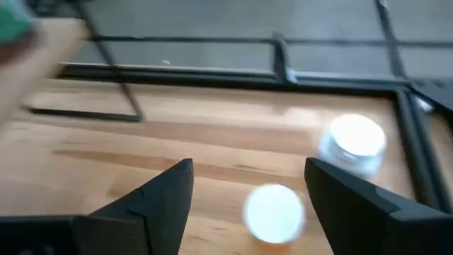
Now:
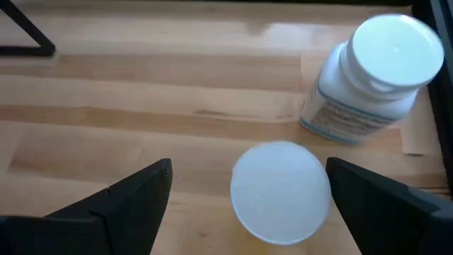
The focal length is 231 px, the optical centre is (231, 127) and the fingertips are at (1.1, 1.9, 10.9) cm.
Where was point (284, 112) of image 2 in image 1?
[296, 169]
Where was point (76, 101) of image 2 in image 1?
[154, 153]
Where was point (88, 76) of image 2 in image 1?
[164, 137]
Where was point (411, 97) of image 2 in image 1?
[372, 163]
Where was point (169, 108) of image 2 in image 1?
[217, 162]
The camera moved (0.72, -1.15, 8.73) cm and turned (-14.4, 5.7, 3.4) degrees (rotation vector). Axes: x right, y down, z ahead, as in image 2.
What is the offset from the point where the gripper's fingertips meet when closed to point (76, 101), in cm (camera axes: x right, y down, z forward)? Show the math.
In image 1: (154, 153)
Lens distortion: small
Without the rotation = (154, 153) rotated by (14.4, -5.7, -3.4) degrees = (127, 100)
Disparity in x = 127 - 76 = 51 px
Pixels from centre = 127 - 231 = -104 px
Depth = (focal length · move right - pixels from centre · move ahead) / disparity = (231 · 0.72 - (-104) · 8.73) / 51 = (166.32 - (-907.92)) / 51 = 1074.24 / 51 = 21.1 cm
Right of the camera ≈ -14.4 cm
Down from the camera ≈ -2.4 cm
From the fingertips = (right, down, depth) - fingertips = (-14.4, -2.4, 21.1) - (1.1, 1.9, 10.9) = (-15.5, -4.3, 10.2) cm
Is that point where the fingertips would close? no
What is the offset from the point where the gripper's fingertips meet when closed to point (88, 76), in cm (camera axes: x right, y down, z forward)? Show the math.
In image 1: (164, 137)
Lens distortion: small
Without the rotation = (164, 137) rotated by (14.4, -5.7, -3.4) degrees = (136, 82)
Disparity in x = 136 - 88 = 48 px
Pixels from centre = 136 - 231 = -95 px
Depth = (focal length · move right - pixels from centre · move ahead) / disparity = (231 · 0.72 - (-95) · 8.73) / 48 = (166.32 - (-829.35)) / 48 = 995.67 / 48 = 20.7 cm
Right of the camera = (x - centre x) · depth / focal length = (88 - 231) · 20.7 / 231 = -12.8 cm
Down from the camera = (y - centre y) · depth / focal length = (76 - 127) · 20.7 / 231 = -4.6 cm
From the fingertips = (right, down, depth) - fingertips = (-12.8, -4.6, 20.7) - (1.1, 1.9, 10.9) = (-13.9, -6.5, 9.8) cm
Is that point where the fingertips would close? no
